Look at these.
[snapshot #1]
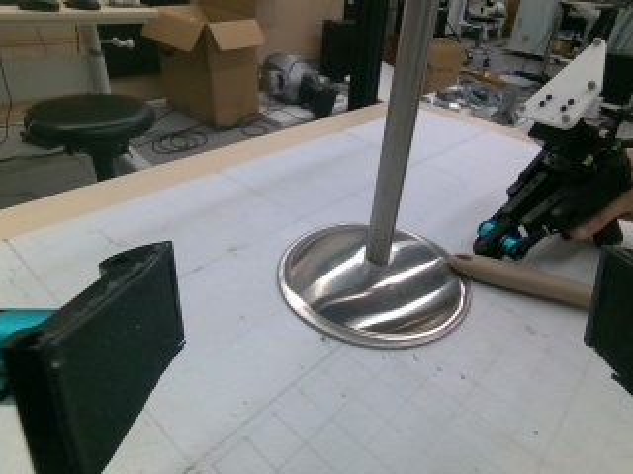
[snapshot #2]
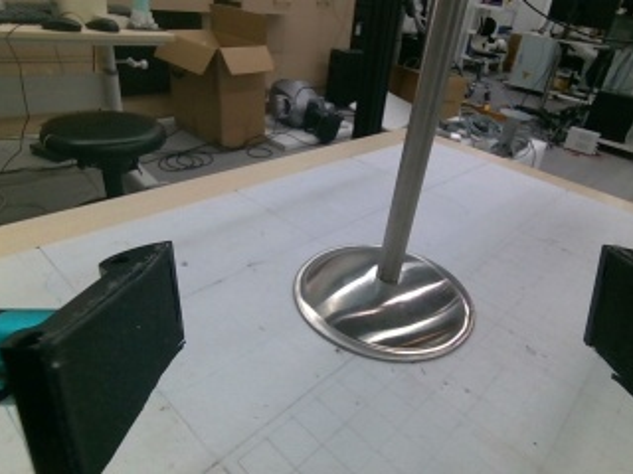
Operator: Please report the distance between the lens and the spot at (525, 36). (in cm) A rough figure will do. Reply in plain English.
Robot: Roughly 370cm.
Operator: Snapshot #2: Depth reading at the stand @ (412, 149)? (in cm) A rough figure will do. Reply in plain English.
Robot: It's roughly 28cm from the lens.
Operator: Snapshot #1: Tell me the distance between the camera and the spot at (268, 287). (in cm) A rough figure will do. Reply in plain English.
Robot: Estimated at 32cm.
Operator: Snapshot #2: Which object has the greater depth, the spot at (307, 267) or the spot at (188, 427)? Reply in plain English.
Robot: The spot at (307, 267) is farther.
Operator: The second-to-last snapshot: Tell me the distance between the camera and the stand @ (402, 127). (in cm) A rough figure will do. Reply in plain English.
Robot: That's 26cm.
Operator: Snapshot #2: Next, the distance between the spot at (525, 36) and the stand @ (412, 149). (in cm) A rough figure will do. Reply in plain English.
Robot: Somewhere around 422cm.
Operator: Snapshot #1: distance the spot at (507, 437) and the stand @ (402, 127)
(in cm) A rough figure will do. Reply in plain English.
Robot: The distance is about 19cm.
